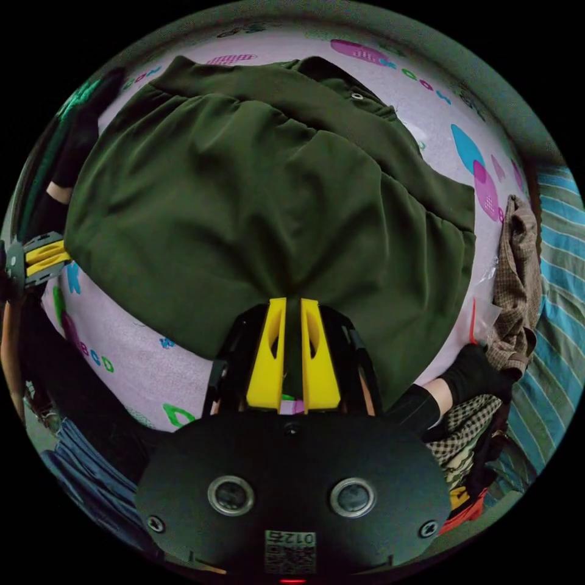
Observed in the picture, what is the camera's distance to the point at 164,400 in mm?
210

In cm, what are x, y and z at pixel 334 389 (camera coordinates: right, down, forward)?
(1.7, 3.7, 6.3)

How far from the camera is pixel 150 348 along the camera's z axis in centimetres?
18.3

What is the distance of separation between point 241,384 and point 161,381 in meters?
0.244

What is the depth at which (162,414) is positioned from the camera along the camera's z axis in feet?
0.725

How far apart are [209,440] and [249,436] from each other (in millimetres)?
13

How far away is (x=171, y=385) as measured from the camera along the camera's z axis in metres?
0.201

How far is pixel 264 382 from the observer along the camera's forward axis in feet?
0.213

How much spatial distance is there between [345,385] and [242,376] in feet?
0.142

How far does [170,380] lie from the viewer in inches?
7.80

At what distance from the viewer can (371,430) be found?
4.2 centimetres

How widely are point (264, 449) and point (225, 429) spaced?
1.4 cm

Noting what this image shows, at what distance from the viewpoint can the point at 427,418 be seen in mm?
174

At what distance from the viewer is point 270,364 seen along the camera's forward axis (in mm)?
73

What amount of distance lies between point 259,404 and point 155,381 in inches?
10.48

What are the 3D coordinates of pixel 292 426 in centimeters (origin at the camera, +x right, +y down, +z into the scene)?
(-0.1, 4.1, 4.6)

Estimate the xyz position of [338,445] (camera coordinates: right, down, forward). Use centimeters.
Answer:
(1.4, 4.4, 4.0)
